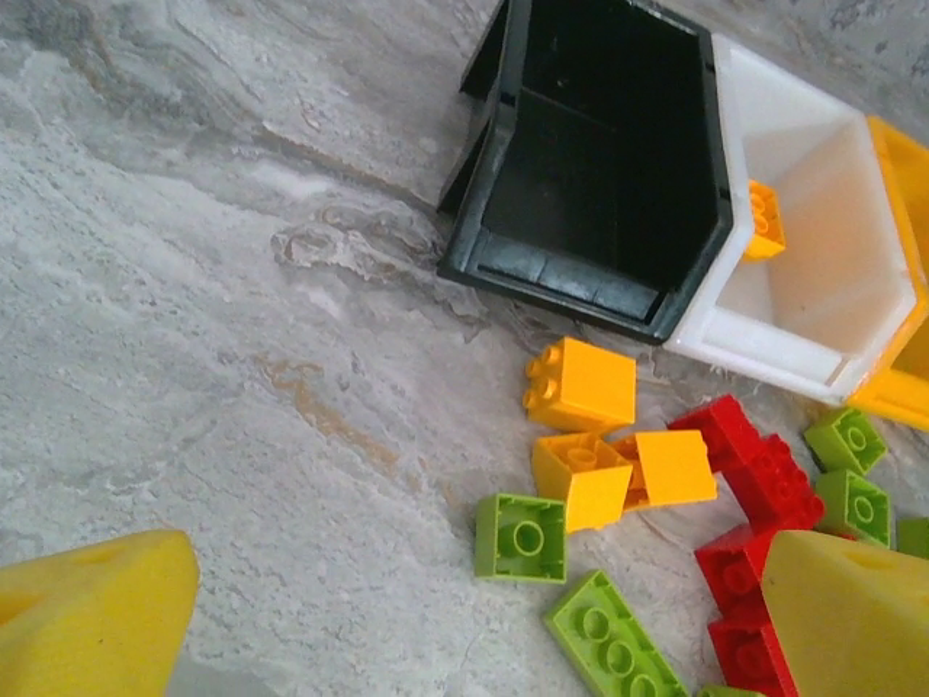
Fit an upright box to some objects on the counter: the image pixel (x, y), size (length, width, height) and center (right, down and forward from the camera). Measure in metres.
- green toy brick: [518, 537], [0.034, 0.032, 0.023], [0.020, 0.078, 0.231] m

